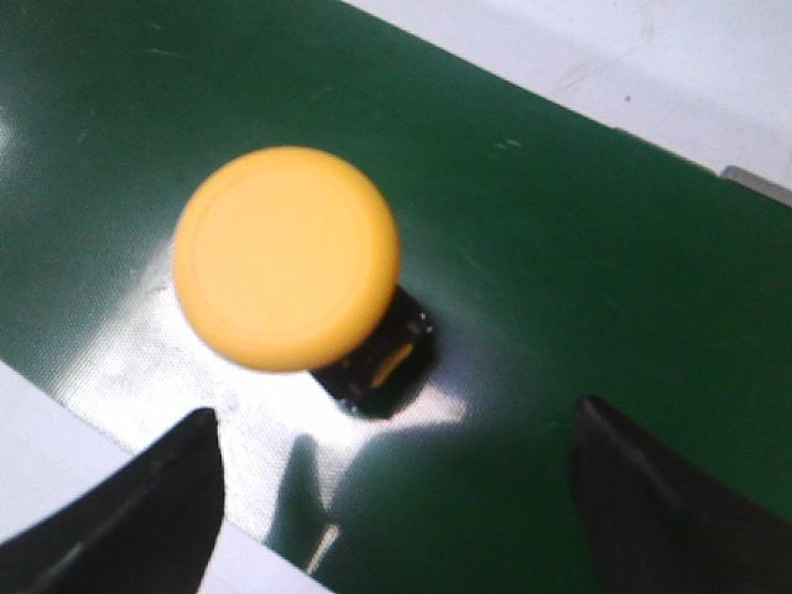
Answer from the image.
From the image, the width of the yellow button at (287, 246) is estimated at 3.8 cm.
